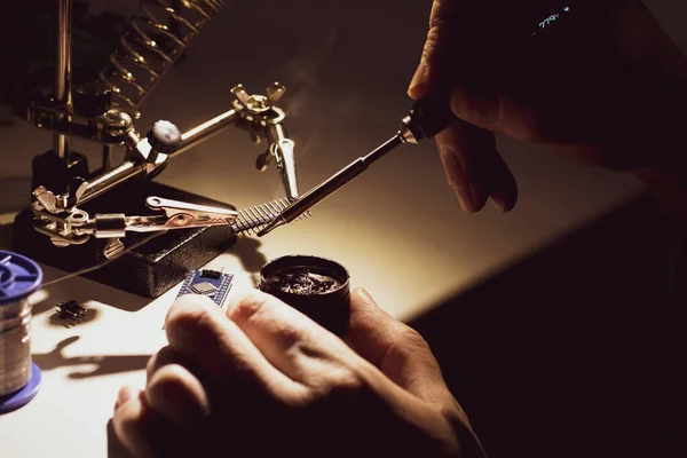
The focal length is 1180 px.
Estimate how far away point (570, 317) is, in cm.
58.1
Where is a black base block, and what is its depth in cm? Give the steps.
Position in the image: (141, 260)
Endpoints: (15, 244), (235, 239)
Span in the image = sqrt((235 - 15)**2 + (244 - 239)**2) = 220 px
Actual span ~ 10.4 cm
Depth = focal length * actual span / span in the image = 1180 * 10.4 / 220 = 55.8 cm
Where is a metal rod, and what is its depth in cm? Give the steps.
Position in the image: (137, 166)
Endpoints: (79, 199), (235, 115)
Span in the image = sqrt((235 - 79)**2 + (199 - 115)**2) = 177 px
Actual span ~ 8.1 cm
Depth = focal length * actual span / span in the image = 1180 * 8.1 / 177 = 54.0 cm
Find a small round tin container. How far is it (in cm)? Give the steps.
Position in the image: (310, 289)
Endpoints: (267, 263), (349, 310)
Span in the image = sqrt((349 - 267)**2 + (310 - 263)**2) = 95 px
Actual span ~ 3.8 cm
Depth = focal length * actual span / span in the image = 1180 * 3.8 / 95 = 47.2 cm
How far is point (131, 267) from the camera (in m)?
0.550
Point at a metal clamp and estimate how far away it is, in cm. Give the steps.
Position in the image: (269, 128)
Endpoints: (242, 85), (295, 198)
Span in the image = sqrt((295 - 242)**2 + (198 - 85)**2) = 125 px
Actual span ~ 6.4 cm
Depth = focal length * actual span / span in the image = 1180 * 6.4 / 125 = 60.4 cm
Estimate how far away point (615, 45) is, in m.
0.434
